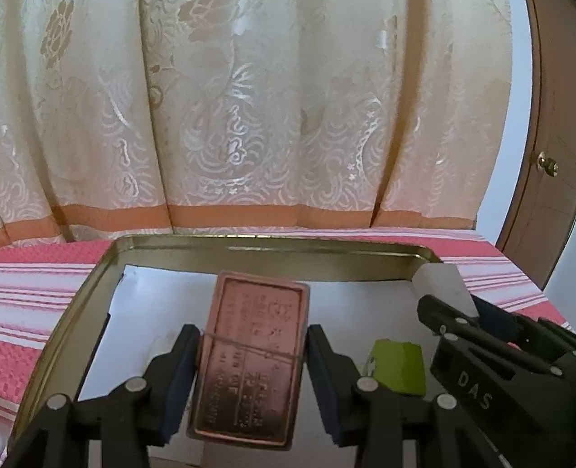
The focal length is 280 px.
the tin tray at (214, 242) z-depth:
22.2 cm
distance camera to the spot at pixel (159, 107):
24.7 cm
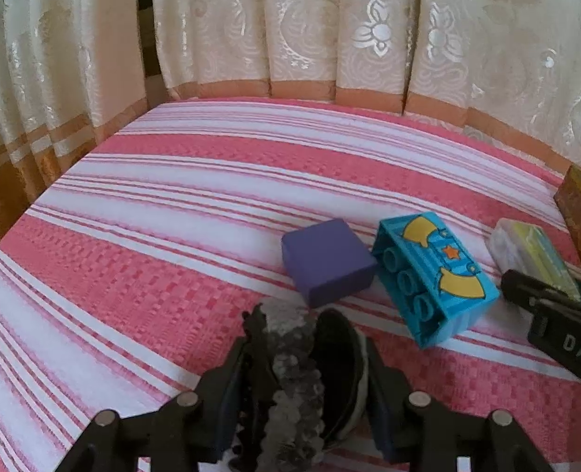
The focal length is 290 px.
the purple block at (328, 267) z-depth:
13.6 cm
distance camera to the pink striped cloth at (125, 244):
17.7 cm
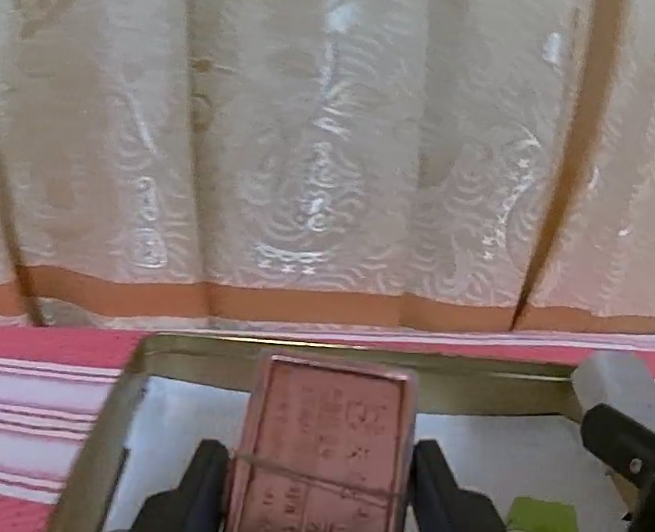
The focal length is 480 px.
the spot at pixel (309, 180) z-depth:
32.8 cm
distance camera to the shallow gold-rimmed metal tray at (98, 447):
18.1 cm
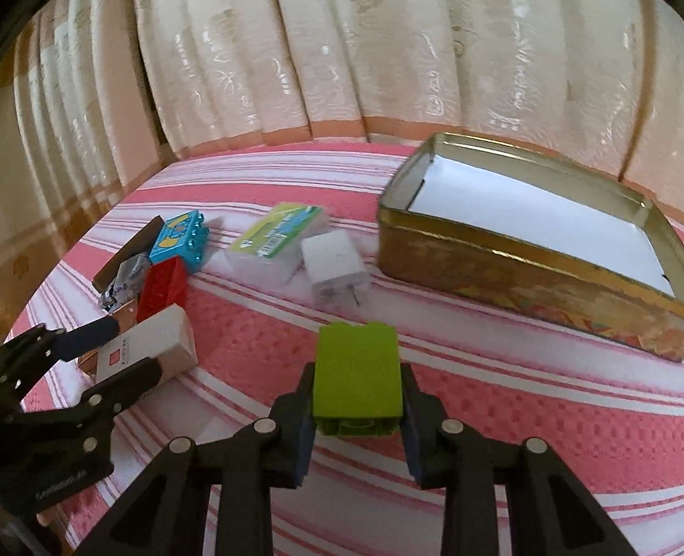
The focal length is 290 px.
the open gold tin at (539, 280) z-depth:
13.7 cm
distance camera to the spot at pixel (184, 120):
48.1 cm
